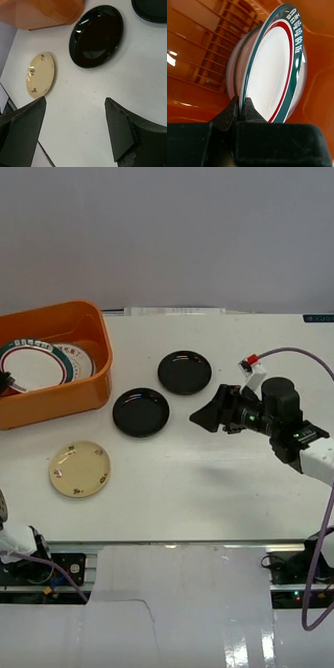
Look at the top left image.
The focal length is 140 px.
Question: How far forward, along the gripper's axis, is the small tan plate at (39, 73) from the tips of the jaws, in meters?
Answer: Estimated 0.237 m.

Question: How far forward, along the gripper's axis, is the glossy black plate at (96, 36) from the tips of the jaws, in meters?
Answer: Estimated 0.213 m.

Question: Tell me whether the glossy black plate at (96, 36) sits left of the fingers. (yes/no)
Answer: No.

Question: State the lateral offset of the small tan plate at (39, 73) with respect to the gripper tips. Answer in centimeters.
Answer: Maybe 13.3 cm left.

